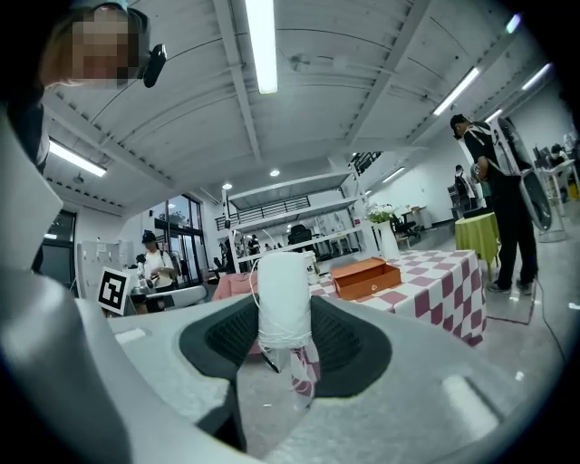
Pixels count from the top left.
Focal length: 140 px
depth reading for point (232, 157) - 229 centimetres
point (383, 165) z-depth - 401 centimetres
point (266, 160) distance to camera - 245 centimetres
point (178, 217) camera depth - 489 centimetres
measured depth of point (372, 246) - 210 centimetres
line length point (383, 165) to point (266, 160) - 420 centimetres
